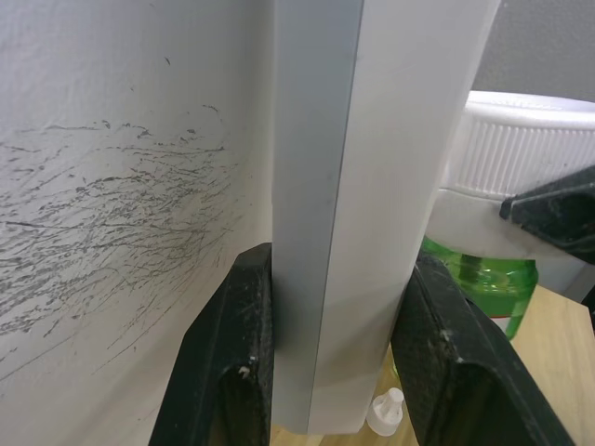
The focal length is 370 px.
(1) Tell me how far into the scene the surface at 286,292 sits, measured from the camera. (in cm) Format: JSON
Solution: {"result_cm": 7.4}
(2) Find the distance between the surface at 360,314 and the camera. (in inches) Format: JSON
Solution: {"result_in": 2.9}
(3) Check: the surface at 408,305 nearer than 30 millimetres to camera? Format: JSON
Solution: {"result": false}
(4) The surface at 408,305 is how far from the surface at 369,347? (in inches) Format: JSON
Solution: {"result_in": 0.6}
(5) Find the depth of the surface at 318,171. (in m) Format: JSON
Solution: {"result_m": 0.061}
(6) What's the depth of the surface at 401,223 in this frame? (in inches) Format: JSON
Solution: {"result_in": 2.5}
